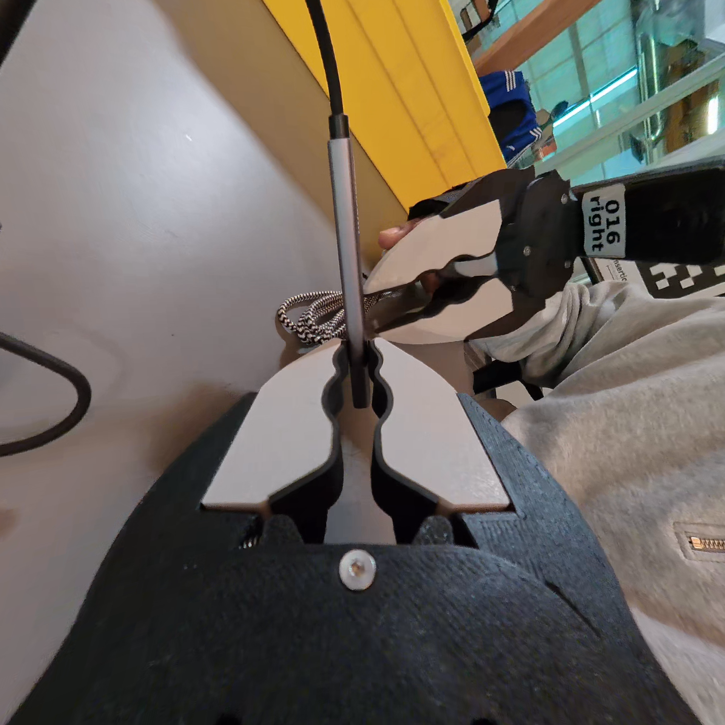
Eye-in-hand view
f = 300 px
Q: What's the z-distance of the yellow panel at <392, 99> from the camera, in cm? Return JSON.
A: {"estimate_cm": 25.7}
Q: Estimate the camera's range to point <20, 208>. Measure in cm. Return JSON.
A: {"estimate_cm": 8.7}
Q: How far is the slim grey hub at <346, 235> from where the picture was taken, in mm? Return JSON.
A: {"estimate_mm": 112}
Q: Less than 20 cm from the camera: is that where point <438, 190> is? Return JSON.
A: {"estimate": false}
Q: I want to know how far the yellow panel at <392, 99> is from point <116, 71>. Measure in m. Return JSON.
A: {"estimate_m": 0.212}
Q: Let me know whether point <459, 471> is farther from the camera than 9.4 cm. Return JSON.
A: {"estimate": false}
